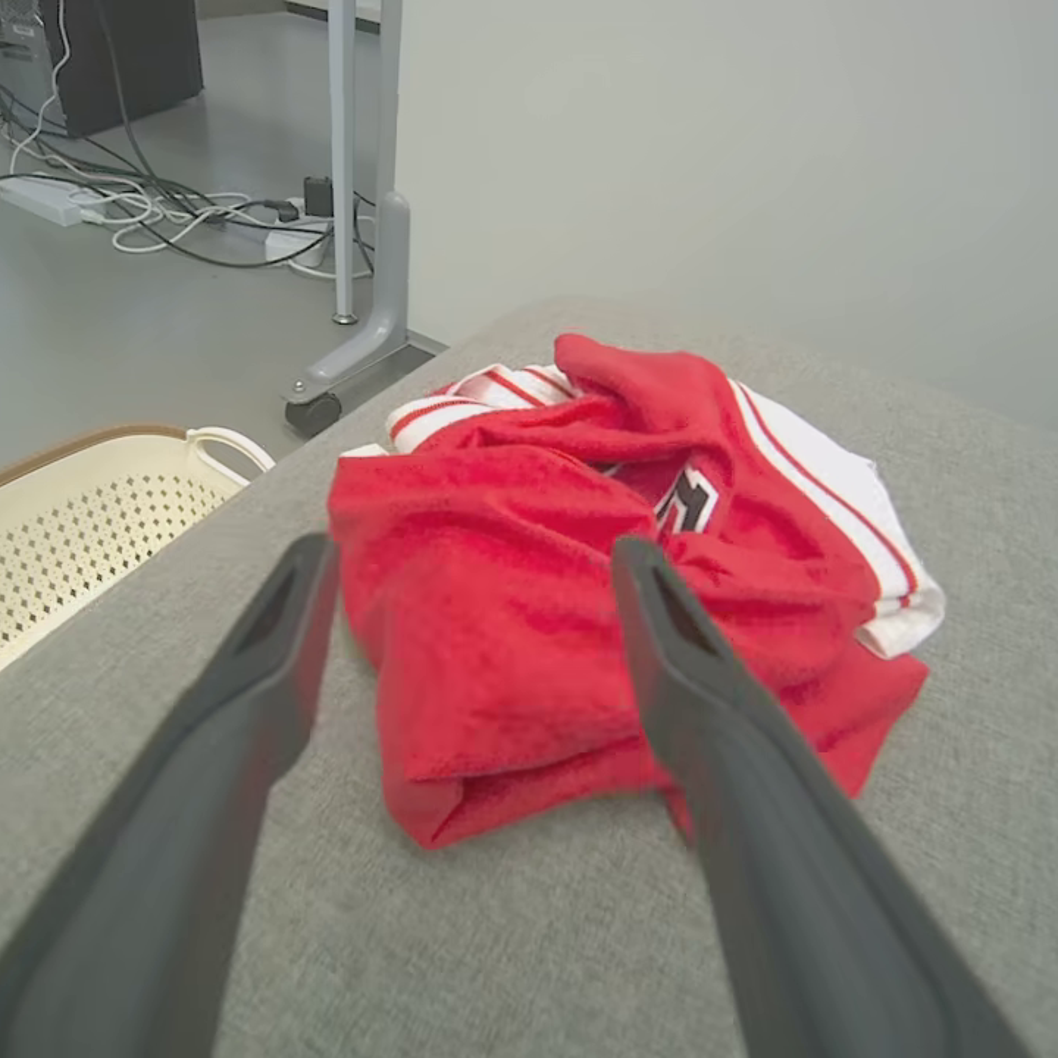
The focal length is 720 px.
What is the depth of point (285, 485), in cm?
27.2
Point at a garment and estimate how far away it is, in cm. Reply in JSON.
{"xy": [513, 619], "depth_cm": 16.1}
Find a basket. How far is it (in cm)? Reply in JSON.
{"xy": [0, 573], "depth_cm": 59.2}
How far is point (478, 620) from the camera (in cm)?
16.1
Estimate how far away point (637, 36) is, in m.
0.622
